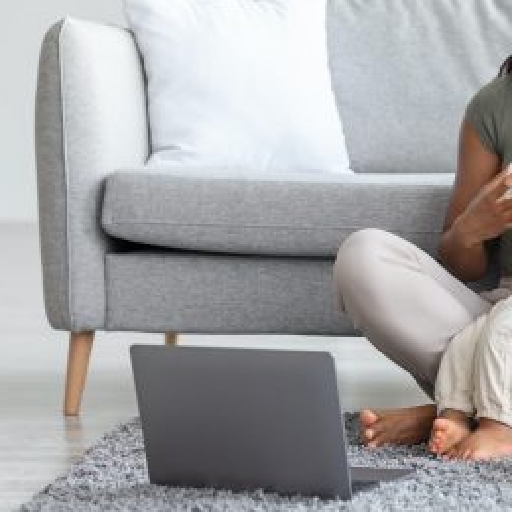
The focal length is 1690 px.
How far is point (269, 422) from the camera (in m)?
2.000
